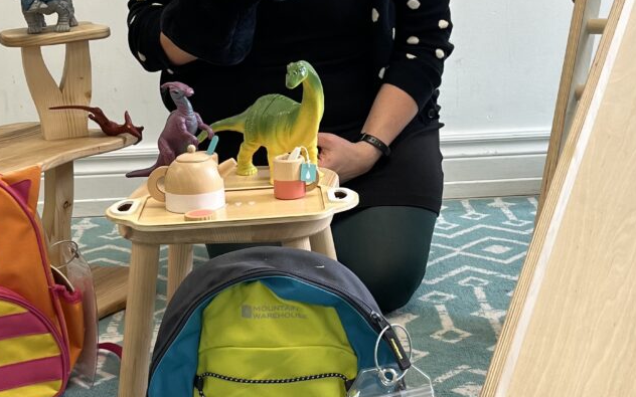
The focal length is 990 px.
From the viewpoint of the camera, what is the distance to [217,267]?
102 cm

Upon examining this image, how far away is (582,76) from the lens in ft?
4.92

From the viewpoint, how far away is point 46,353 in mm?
1354

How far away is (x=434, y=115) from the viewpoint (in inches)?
68.4

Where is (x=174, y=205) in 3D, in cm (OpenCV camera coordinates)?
(-16, 1, 114)

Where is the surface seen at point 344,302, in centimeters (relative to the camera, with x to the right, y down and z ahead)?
(3, 10, 100)

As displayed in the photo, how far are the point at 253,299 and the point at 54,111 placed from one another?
0.82 meters

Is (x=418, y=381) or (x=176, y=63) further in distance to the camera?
(x=176, y=63)

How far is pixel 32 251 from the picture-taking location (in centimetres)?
132

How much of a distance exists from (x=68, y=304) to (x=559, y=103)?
745mm

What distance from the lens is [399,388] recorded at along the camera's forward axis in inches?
38.6

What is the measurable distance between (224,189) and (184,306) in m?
0.24

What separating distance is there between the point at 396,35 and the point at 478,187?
74cm

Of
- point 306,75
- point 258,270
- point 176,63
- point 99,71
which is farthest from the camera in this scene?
point 99,71

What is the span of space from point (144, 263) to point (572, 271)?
1.61ft

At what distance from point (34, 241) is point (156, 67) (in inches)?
14.3

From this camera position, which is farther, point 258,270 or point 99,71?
point 99,71

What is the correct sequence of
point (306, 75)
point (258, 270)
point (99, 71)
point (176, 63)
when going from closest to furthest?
point (258, 270) → point (306, 75) → point (176, 63) → point (99, 71)

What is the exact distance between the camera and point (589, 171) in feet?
3.64

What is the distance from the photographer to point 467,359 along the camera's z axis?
4.75ft

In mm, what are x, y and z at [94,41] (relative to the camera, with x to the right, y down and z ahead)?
(-484, -341, 2174)

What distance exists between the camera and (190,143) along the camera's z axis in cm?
126

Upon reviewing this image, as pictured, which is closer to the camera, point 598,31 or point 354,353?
point 354,353
